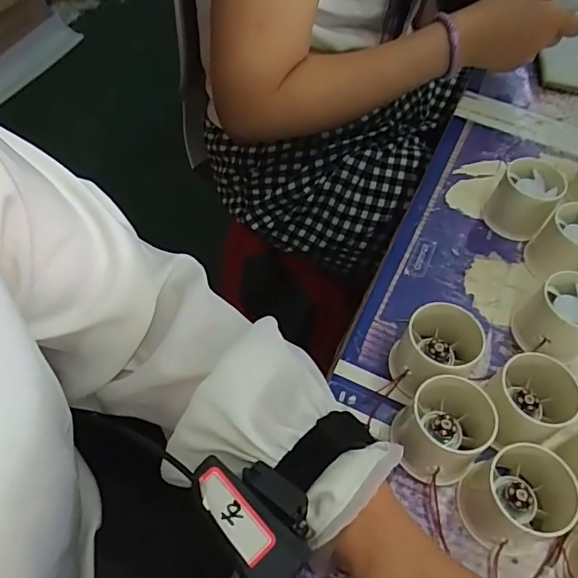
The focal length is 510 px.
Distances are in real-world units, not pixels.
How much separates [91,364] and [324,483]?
0.532 ft

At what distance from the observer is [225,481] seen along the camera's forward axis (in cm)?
25.5

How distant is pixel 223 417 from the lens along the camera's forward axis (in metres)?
0.281

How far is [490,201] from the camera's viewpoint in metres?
0.462

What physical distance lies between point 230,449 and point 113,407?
0.365 ft

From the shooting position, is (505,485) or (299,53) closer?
(505,485)

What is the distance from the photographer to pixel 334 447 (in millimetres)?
280

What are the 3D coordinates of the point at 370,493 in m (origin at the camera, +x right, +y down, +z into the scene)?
(0.042, 0.104, 0.259)

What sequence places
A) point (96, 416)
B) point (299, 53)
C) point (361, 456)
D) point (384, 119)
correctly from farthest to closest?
1. point (384, 119)
2. point (299, 53)
3. point (96, 416)
4. point (361, 456)

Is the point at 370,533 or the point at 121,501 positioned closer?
the point at 370,533

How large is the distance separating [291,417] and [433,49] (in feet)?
1.322

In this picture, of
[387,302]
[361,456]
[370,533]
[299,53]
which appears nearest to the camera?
[370,533]

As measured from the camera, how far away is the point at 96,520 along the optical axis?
359 millimetres

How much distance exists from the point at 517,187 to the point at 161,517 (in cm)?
39.0

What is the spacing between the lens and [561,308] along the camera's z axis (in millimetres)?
374

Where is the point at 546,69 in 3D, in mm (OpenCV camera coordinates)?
(293, -250, 586)

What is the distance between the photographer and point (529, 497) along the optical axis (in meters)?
0.303

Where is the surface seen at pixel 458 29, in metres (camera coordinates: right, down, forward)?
(0.158, -0.243, 0.482)

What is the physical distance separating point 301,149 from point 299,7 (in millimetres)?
210

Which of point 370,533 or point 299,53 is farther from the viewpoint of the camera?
point 299,53

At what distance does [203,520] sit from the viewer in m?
0.369

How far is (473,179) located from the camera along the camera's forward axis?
49.9 cm

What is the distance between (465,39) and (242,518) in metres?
0.469
